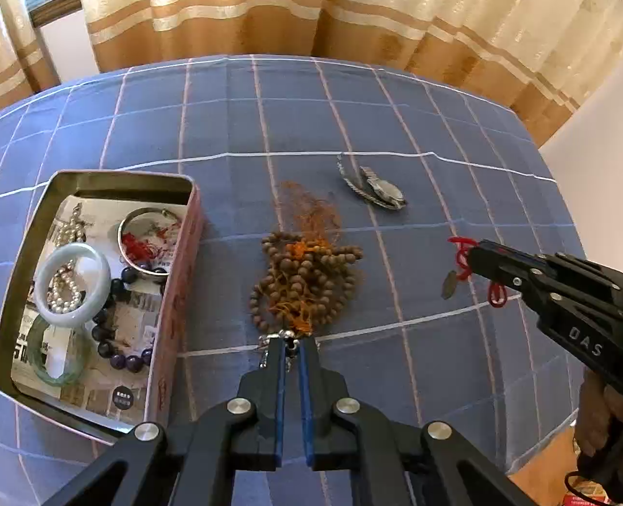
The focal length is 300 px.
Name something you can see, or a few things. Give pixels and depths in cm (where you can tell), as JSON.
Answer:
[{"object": "small dark pendant", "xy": [448, 284], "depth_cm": 21.2}, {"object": "blue checked tablecloth", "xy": [383, 120], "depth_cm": 34.5}, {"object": "open pink tin", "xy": [177, 295], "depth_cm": 18.9}, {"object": "floor", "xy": [543, 474]}]

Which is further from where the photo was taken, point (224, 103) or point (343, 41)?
point (343, 41)

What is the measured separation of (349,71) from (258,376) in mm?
426

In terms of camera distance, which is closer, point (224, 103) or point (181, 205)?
point (181, 205)

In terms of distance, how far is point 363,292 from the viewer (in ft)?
0.815

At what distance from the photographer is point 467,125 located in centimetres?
39.7

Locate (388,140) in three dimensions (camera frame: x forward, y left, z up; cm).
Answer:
(33.1, -9.3, 13.5)

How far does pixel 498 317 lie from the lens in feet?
0.876

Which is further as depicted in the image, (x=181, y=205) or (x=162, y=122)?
(x=162, y=122)

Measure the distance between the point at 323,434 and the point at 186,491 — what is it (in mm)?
39

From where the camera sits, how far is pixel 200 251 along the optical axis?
0.768ft

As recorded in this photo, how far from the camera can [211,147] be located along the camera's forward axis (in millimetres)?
278

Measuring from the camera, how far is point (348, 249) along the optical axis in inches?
9.49

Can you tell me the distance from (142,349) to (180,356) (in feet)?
0.105

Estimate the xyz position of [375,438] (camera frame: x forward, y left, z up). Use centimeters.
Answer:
(6.4, -1.7, -4.6)

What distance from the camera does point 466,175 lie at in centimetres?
34.2

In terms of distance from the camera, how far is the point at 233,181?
26.7cm

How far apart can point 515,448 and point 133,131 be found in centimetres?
54.6
